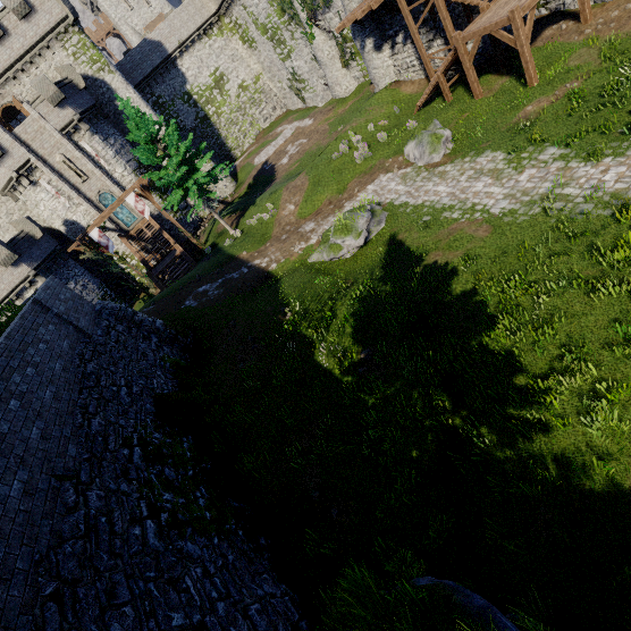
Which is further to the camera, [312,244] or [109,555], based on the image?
[312,244]

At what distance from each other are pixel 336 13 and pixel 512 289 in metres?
32.6

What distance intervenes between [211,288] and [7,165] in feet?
79.0

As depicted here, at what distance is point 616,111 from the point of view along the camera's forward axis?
12539mm

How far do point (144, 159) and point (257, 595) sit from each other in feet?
84.6

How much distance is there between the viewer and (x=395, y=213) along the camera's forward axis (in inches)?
684

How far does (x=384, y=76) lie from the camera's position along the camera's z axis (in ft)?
90.8

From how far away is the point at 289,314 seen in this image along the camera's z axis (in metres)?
14.3

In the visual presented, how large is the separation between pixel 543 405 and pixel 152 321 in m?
15.1

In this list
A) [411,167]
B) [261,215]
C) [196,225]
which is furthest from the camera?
[196,225]

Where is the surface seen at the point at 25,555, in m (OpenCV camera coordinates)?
(-4.05, 3.34, 4.93)

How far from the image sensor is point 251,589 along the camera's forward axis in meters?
6.86

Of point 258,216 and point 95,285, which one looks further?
point 95,285

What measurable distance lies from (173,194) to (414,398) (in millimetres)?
24037

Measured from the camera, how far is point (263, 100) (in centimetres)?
4803

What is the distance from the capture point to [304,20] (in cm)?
3351

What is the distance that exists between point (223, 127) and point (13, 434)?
48981 mm

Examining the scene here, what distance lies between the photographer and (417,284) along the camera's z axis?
12603mm

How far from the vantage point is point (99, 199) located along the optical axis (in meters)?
34.2

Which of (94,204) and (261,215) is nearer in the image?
(261,215)

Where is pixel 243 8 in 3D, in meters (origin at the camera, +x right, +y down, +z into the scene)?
(-7.95, -33.62, 39.75)

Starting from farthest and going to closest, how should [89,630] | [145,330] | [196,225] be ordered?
[196,225] > [145,330] > [89,630]

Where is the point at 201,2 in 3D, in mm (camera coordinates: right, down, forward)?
(-13264, -36209, 41902)
